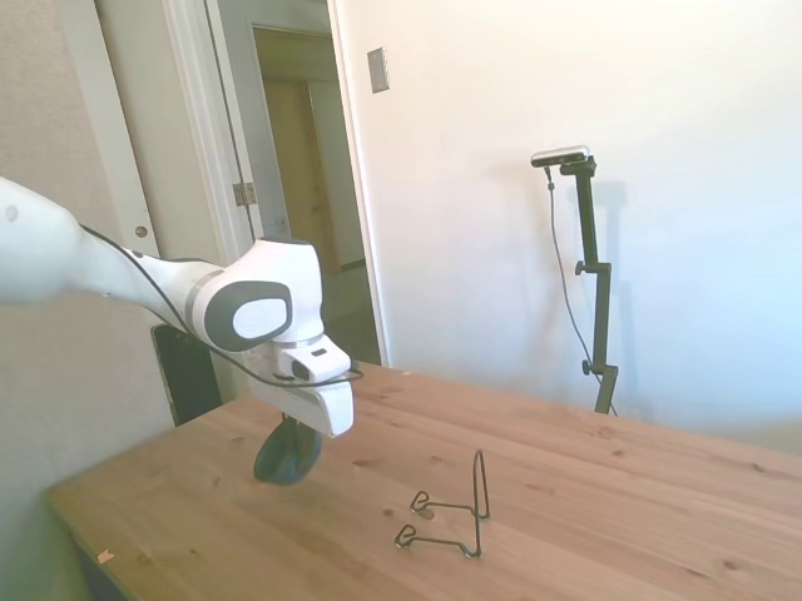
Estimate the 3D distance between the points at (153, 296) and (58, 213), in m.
0.187
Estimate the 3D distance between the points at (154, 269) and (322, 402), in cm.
26.5
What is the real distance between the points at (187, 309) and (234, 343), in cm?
7.4
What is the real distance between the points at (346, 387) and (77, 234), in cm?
34.3
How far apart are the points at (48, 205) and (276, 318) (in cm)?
24.8
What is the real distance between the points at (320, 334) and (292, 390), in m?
0.094
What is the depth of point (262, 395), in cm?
74.2
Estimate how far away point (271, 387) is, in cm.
72.0
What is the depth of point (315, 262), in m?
0.637
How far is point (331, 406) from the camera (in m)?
0.622
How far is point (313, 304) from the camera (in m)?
0.640
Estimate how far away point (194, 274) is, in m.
0.609
